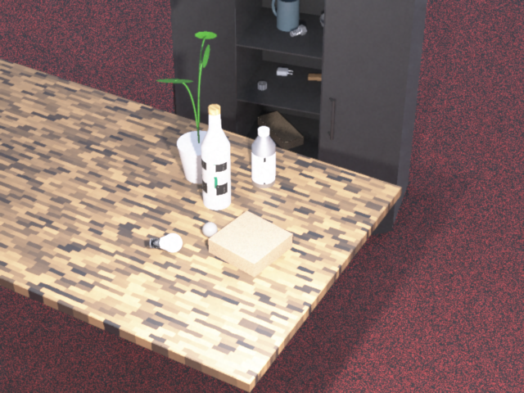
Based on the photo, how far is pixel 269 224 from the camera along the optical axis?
2718 millimetres

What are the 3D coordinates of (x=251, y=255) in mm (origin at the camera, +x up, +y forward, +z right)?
(-147, 2619, -25)

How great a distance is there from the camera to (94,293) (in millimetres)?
2575

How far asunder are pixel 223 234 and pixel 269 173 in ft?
0.944

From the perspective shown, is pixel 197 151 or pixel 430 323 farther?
pixel 430 323

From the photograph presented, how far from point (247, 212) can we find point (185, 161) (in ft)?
0.844

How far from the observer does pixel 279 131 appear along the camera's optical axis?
3966 millimetres

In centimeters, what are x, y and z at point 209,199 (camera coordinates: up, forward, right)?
(-0.8, 282.6, -14.1)

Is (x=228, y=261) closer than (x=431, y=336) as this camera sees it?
Yes

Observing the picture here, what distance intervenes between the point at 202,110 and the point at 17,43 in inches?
68.46

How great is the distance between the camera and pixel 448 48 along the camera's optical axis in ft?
16.429

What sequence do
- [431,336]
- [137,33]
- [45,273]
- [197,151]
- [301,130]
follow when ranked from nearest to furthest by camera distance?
[45,273]
[197,151]
[431,336]
[301,130]
[137,33]

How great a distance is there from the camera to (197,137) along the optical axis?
9.479 ft

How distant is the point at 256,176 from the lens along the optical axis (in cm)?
290.0

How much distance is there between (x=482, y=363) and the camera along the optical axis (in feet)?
11.072

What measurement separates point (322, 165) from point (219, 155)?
15.36 inches

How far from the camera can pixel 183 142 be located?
2903 millimetres
